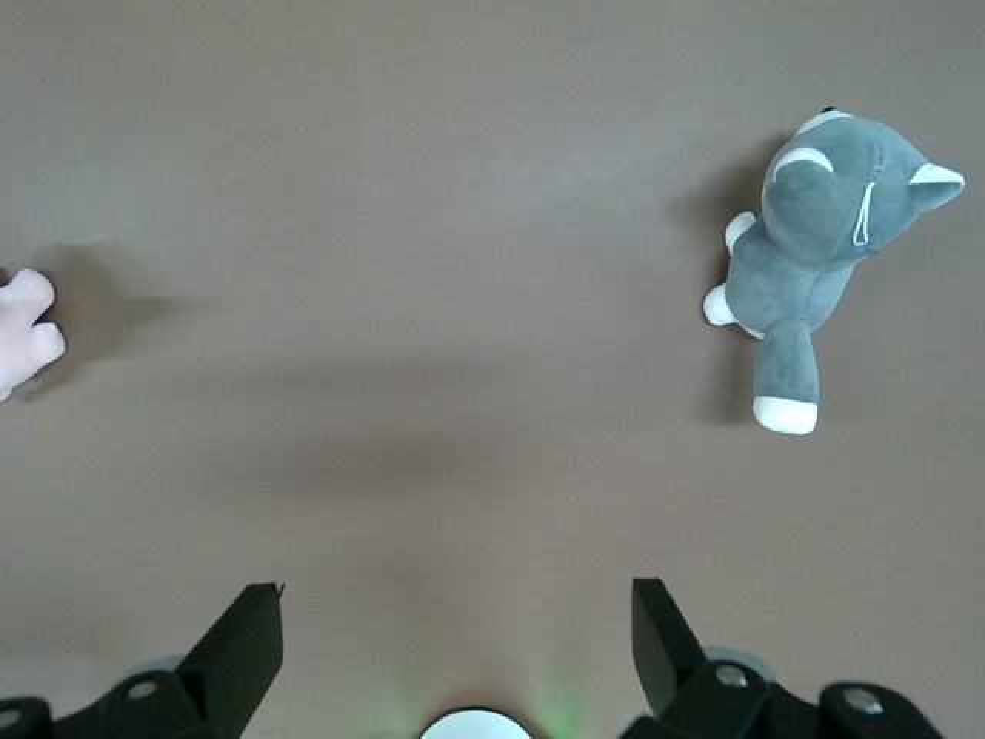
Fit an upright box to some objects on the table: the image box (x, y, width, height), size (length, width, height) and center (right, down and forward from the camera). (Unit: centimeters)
- gray plush toy: [703, 108, 262, 326], [24.5, 12.5, 15.6], [25.1, -8.2, 52.0] cm

